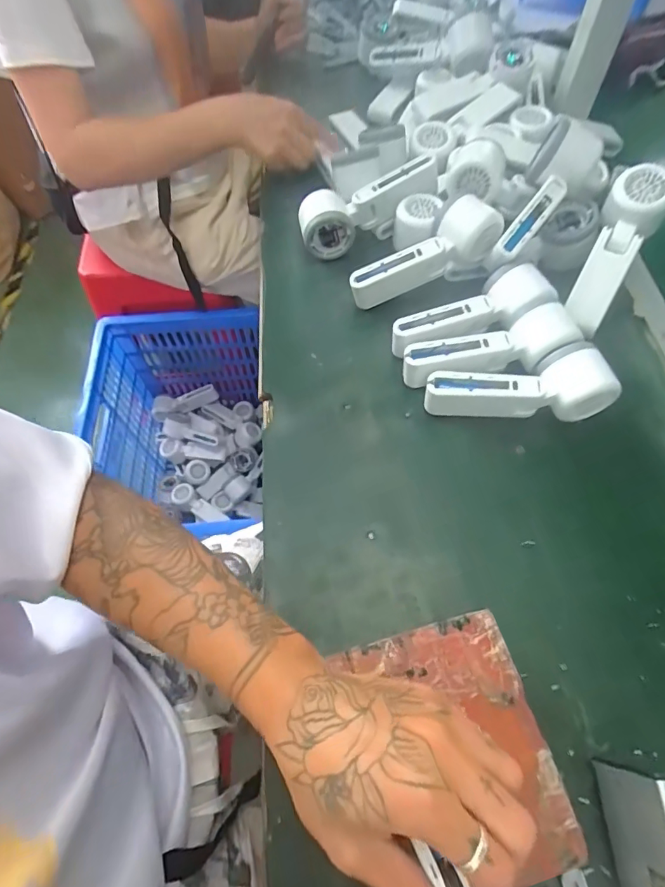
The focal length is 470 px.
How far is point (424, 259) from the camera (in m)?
0.47
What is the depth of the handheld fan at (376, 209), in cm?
53.6
